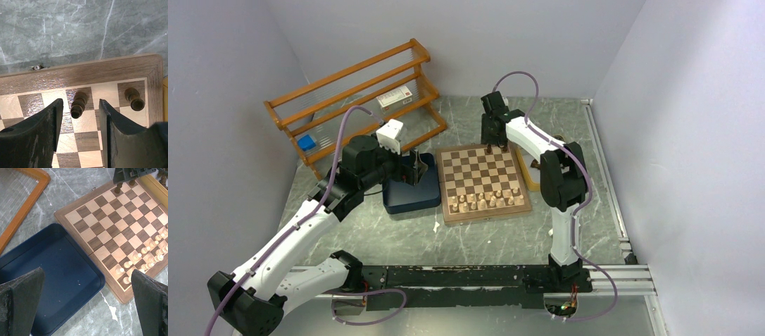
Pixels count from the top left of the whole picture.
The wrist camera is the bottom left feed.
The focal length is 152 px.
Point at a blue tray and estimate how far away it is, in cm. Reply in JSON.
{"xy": [60, 259], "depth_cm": 38.1}
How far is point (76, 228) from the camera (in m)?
0.387
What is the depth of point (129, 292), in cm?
36.5
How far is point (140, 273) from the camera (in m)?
0.126
